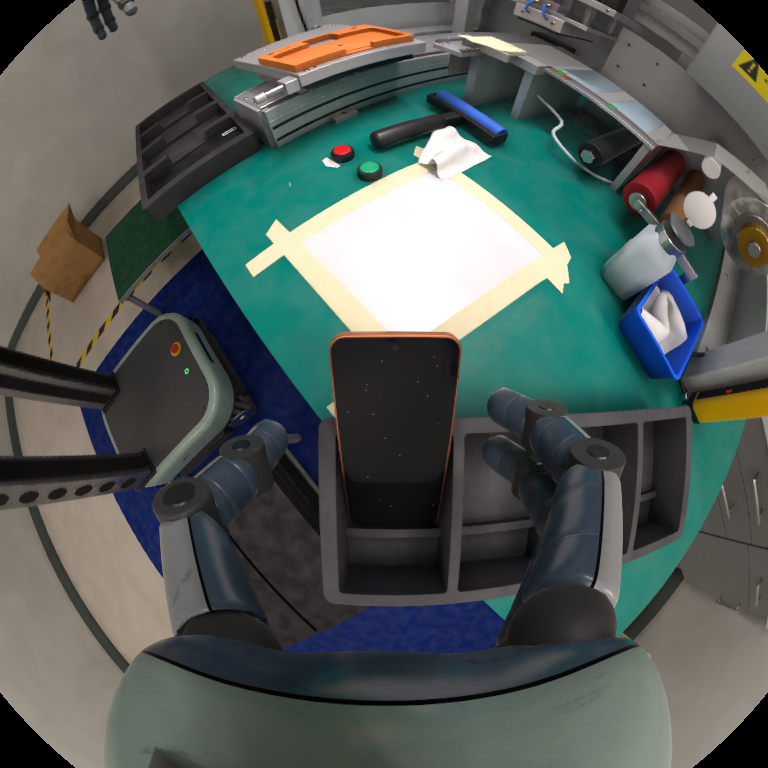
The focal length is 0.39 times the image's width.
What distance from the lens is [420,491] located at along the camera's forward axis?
0.203 meters

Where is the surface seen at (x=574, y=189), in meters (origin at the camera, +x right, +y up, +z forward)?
(0.263, 0.269, 0.289)

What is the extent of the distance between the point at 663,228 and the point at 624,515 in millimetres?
270

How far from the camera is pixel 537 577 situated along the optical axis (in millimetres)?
39

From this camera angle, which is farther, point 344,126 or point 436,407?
point 344,126

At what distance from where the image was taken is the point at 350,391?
0.167 metres

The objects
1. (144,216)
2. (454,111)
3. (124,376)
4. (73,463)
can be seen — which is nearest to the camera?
(454,111)

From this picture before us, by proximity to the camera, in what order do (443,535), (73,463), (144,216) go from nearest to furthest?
(443,535)
(73,463)
(144,216)

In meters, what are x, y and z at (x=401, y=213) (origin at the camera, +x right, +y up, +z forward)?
(0.019, 0.182, 0.280)

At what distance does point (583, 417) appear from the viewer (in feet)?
0.618

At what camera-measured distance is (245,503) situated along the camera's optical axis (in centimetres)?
8.9

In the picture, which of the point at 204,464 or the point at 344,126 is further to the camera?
the point at 204,464

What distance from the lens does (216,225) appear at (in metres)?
0.289

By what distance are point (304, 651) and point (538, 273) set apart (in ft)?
4.935

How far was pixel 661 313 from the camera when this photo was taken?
226 mm

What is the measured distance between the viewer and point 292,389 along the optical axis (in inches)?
41.23

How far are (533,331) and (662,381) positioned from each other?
0.657 feet

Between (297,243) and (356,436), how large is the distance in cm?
21.6

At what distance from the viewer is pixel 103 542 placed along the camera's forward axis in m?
0.952

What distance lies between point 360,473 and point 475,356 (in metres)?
0.144

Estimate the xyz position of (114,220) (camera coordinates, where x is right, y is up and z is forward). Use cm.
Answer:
(-192.1, 116.5, 125.5)

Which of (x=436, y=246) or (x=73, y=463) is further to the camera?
(x=73, y=463)

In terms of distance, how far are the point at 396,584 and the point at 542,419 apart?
177mm
